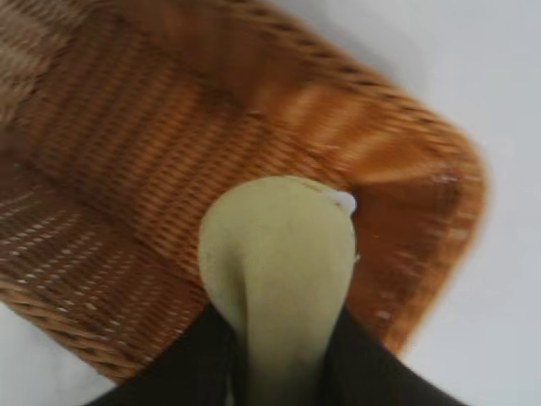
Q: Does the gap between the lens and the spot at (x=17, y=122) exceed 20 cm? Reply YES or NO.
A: YES
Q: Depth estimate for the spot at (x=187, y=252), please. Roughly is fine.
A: 25 cm
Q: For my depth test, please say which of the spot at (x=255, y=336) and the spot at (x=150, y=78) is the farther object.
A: the spot at (x=150, y=78)
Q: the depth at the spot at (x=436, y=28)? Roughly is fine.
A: 25 cm
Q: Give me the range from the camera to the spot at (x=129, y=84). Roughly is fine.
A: 26 cm
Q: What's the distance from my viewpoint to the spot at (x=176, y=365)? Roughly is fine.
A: 7 cm
